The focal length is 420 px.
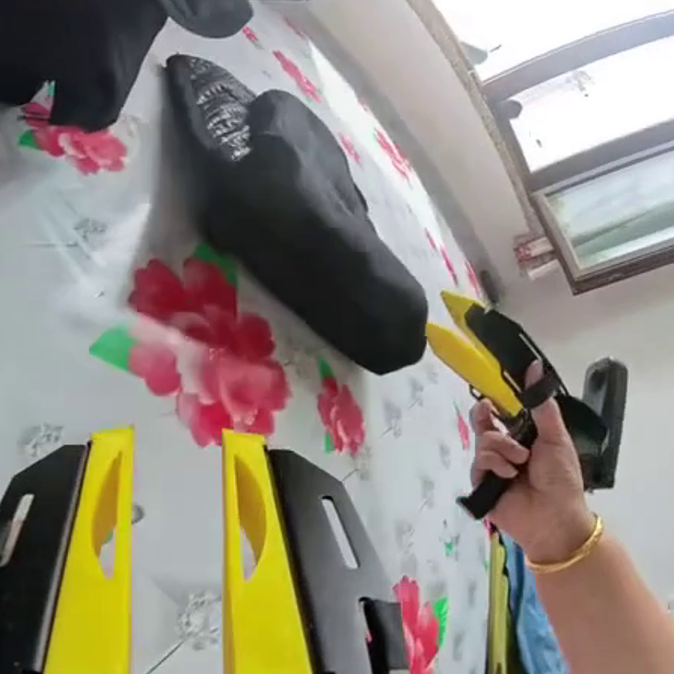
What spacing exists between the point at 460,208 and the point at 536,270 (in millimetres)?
483

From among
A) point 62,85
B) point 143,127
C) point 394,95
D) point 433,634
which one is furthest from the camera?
point 394,95

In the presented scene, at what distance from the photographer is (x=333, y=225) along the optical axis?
0.34 meters

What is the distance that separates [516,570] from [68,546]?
0.99m

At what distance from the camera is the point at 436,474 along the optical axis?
592 millimetres

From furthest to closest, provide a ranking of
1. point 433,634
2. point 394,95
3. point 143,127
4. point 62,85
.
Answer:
point 394,95 → point 433,634 → point 143,127 → point 62,85

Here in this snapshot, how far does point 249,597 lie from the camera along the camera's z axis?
0.216 feet

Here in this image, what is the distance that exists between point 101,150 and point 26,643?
1.033 ft

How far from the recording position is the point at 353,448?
0.40 meters

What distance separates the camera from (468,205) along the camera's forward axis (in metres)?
1.98

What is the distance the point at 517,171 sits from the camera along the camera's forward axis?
1965 millimetres

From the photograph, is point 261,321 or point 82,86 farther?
point 261,321

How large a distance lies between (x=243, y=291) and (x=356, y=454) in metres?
0.18

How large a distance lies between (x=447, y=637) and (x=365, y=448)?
311 mm

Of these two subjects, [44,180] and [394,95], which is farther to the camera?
[394,95]

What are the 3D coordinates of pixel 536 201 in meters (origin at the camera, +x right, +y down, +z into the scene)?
(1.043, -0.709, 2.116)

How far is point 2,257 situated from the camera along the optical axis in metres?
0.17

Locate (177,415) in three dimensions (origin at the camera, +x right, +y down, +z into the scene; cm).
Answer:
(-9.1, 4.4, 22.9)

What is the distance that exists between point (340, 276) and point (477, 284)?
1760 mm

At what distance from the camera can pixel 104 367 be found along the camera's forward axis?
0.20 m

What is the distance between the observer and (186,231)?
12.09 inches

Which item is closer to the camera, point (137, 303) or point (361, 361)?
point (137, 303)

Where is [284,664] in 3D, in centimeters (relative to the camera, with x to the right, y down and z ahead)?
(-0.5, 5.2, 5.5)
